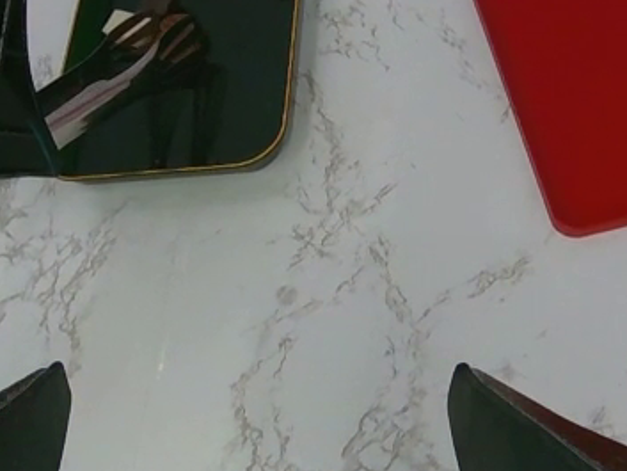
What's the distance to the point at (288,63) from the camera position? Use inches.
18.3

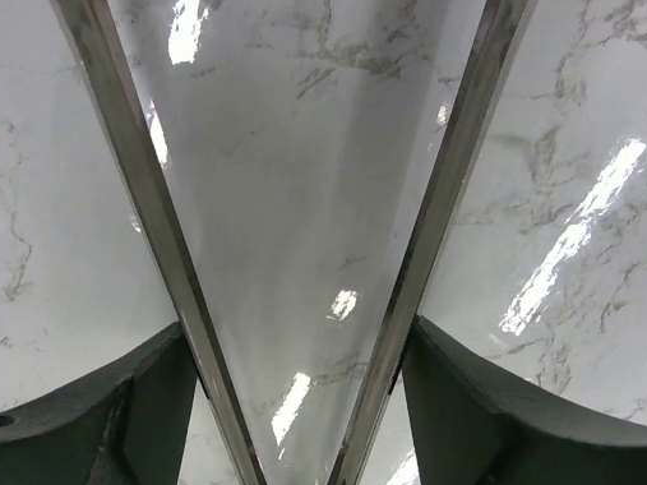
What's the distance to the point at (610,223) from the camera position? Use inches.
5.5

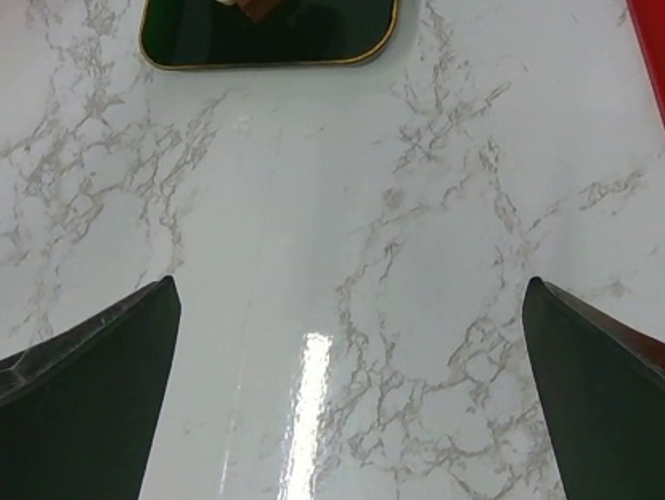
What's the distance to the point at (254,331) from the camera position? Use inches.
15.2

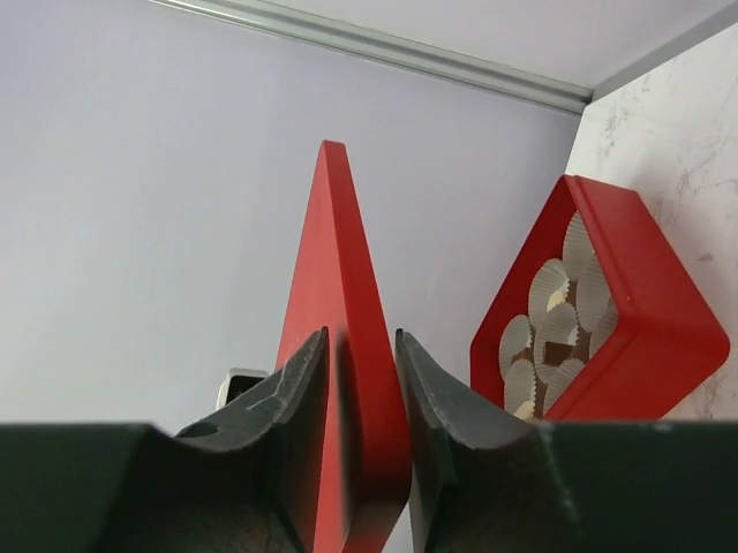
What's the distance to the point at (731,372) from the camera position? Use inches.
9.8

